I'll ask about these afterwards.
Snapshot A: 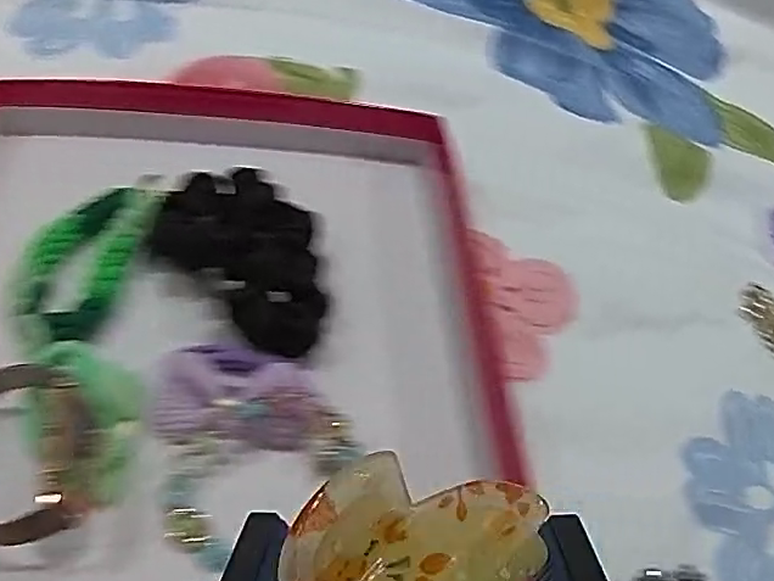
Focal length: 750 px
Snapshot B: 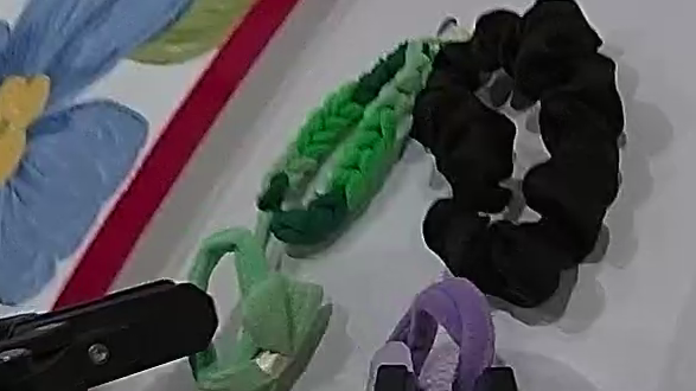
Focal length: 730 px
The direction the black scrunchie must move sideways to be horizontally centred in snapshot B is left.
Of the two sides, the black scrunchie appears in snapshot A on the left.
